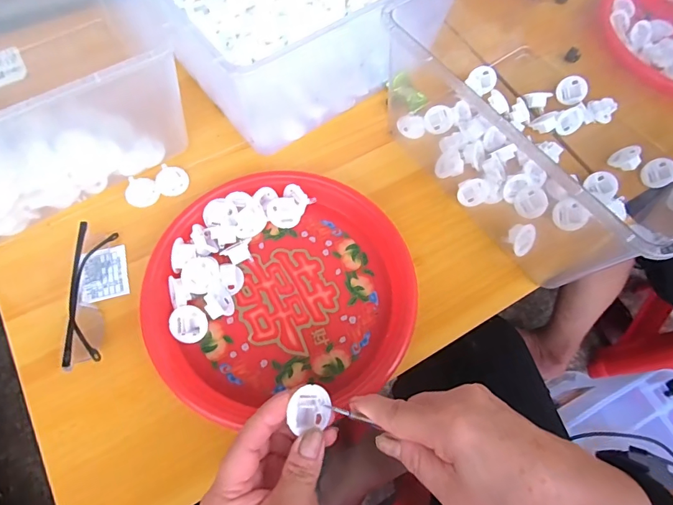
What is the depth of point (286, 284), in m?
0.380
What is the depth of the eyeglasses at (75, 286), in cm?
38.3
